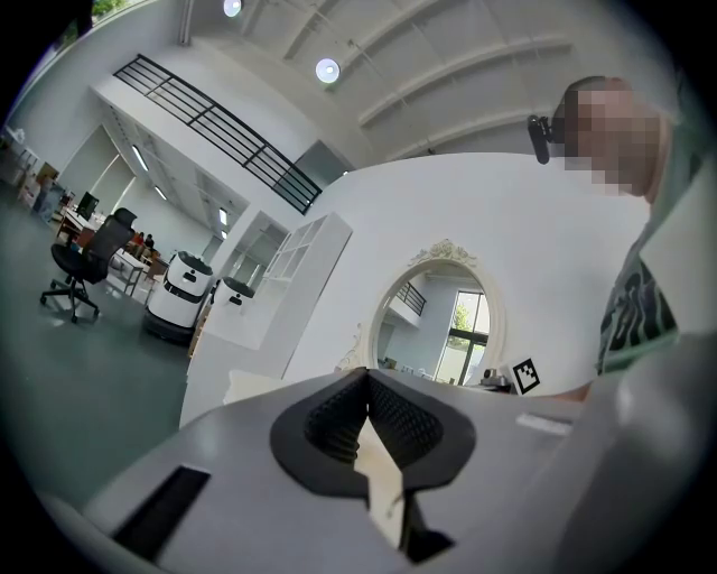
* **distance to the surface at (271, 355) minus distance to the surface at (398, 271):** 22.5 cm
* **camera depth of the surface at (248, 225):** 244.9 cm
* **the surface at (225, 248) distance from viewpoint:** 223.3 cm
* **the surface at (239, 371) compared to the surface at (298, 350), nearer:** the surface at (239, 371)
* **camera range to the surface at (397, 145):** 359.2 cm
